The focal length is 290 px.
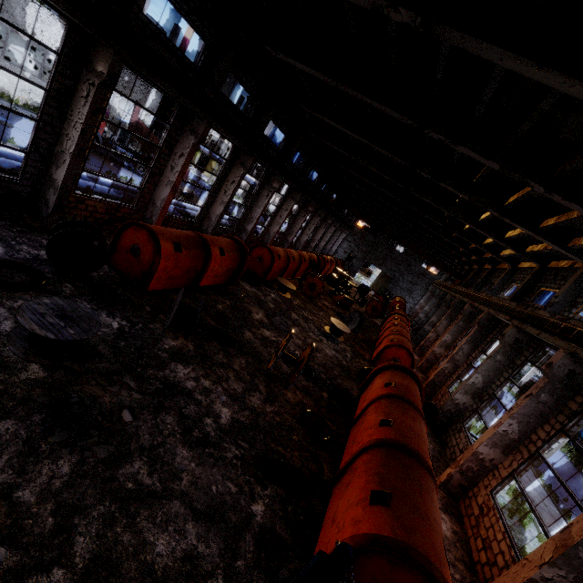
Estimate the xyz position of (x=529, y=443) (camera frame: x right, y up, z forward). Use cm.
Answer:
(774, -493, 948)

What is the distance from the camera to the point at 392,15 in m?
6.37

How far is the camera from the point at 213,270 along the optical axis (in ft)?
45.4

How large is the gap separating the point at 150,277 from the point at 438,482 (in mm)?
13009

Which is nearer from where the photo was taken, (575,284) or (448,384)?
(575,284)

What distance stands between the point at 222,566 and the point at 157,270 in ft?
28.2

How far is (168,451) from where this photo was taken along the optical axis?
6.21 metres

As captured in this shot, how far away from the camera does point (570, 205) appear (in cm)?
900

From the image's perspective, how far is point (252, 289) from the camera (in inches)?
700

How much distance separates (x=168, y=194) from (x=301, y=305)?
35.8 ft

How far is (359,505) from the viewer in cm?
580

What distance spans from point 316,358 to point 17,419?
36.4 ft

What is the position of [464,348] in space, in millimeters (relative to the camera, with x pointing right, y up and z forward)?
(10724, -3537, 18109)

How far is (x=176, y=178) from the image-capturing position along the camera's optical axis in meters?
13.7

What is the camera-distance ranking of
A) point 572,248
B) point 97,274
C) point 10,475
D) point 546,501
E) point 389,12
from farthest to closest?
point 546,501
point 572,248
point 97,274
point 389,12
point 10,475

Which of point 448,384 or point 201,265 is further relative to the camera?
point 448,384

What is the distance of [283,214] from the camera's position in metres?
26.3

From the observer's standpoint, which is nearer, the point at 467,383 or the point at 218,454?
the point at 218,454

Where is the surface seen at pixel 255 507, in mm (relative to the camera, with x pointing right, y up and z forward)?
(-768, -4618, 6223)

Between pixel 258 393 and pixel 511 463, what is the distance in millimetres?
8641

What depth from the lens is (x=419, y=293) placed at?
47.9 metres

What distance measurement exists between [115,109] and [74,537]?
40.8 meters

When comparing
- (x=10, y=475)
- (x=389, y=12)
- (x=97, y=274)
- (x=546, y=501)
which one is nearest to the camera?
(x=10, y=475)
